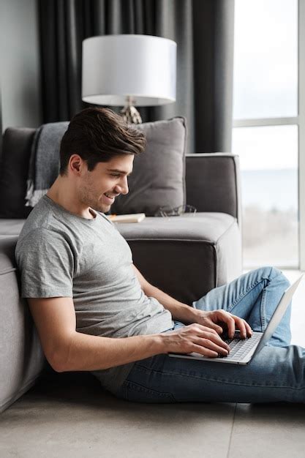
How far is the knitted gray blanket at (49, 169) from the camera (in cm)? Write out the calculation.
Opposite edges: (50, 122), (33, 207)
Real size ≈ 40.0 cm
Apparent size = √((50 - 33)² + (207 - 122)²) = 87 px
Focal length ≈ 640 px
Depth = focal length × real size / apparent size = 640 × 40.0 / 87 = 294.3 cm
